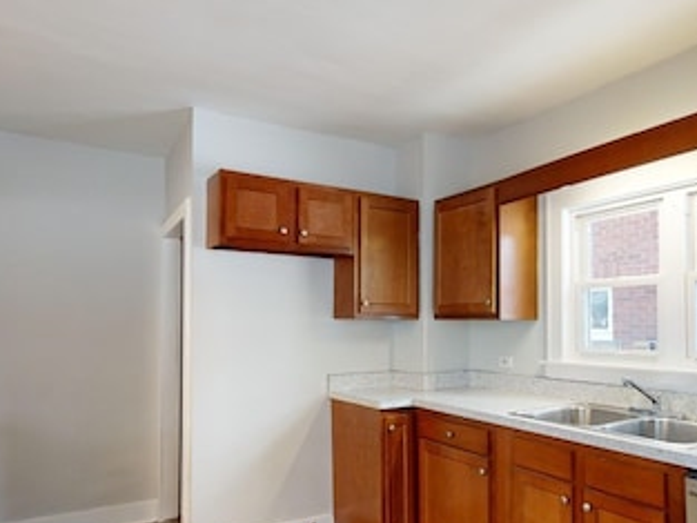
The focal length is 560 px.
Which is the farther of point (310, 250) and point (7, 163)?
point (7, 163)

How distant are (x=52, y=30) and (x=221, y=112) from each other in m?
0.95

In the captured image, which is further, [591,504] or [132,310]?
[132,310]

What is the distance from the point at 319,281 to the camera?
3537 millimetres

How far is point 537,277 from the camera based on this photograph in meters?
3.08

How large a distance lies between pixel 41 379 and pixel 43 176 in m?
1.26

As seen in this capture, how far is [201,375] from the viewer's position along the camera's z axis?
3.15 meters

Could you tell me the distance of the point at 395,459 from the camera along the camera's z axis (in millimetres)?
2915

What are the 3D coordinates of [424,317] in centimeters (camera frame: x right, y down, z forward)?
(49, 35, 341)

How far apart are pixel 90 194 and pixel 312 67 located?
6.61 ft

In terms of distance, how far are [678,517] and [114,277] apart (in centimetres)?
356

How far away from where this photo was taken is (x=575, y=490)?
1978mm

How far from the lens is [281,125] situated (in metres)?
3.50

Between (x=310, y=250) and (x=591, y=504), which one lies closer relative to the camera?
(x=591, y=504)

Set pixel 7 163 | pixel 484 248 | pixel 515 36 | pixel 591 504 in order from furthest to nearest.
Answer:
pixel 7 163 → pixel 484 248 → pixel 515 36 → pixel 591 504

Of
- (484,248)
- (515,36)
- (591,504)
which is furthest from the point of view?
(484,248)

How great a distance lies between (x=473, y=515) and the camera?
2.51m

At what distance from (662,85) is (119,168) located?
132 inches

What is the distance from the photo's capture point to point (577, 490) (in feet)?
6.45

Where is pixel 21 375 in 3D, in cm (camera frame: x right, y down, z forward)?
(-196, 72, 370)

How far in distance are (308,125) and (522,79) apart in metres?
1.32

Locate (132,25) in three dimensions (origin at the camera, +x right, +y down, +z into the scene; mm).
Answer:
(-813, -904, 2429)

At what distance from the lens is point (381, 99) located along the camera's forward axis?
3035 mm
